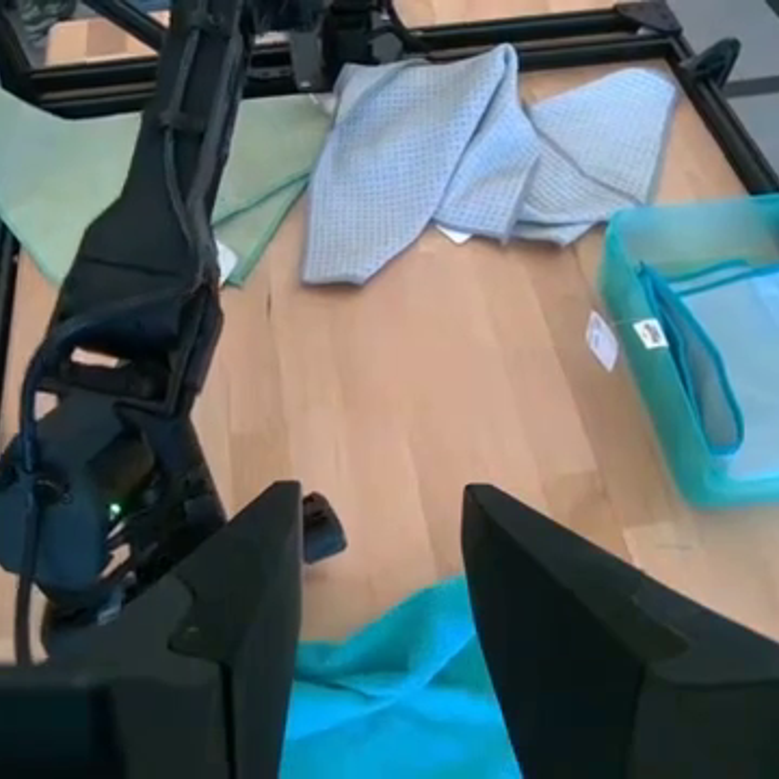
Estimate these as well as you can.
Q1. Up or down, going by the wrist camera, to point the end effector at the teal towel located at x=394, y=702?
[A] up
[B] down
A1. B

Q2. Forward distance along the gripper's axis, fingertips to the teal towel located at x=394, y=702?
[A] 44.5 cm
[B] 26.0 cm
A2. B

Q3. Which direction and how far sideways to align the fingertips with the teal towel located at x=394, y=702?
[A] right 3.4 cm
[B] left 3.4 cm
A3. A

